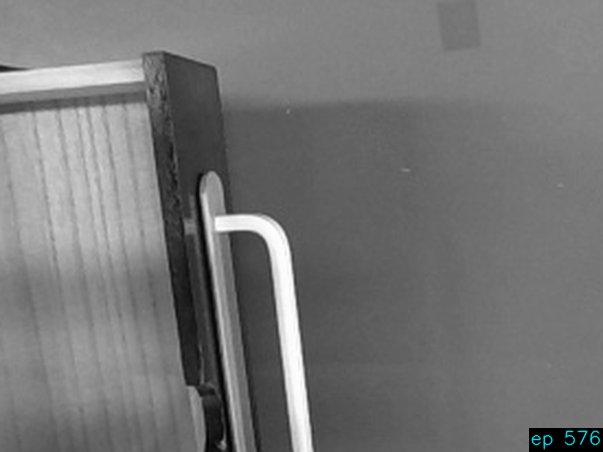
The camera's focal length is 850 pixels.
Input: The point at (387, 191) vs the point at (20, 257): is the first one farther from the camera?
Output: Yes
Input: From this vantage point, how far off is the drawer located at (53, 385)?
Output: ~17.5in
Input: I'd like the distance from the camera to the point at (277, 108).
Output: ~21.2in
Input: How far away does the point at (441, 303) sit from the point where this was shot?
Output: ~21.0in
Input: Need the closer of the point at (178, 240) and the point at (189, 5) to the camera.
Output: The point at (178, 240)
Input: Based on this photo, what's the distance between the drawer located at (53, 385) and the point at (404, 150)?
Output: ~9.4in
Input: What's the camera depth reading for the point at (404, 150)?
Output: ~20.7in
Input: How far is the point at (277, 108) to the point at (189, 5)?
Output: ~3.2in
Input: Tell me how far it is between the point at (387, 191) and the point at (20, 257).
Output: ~8.4in
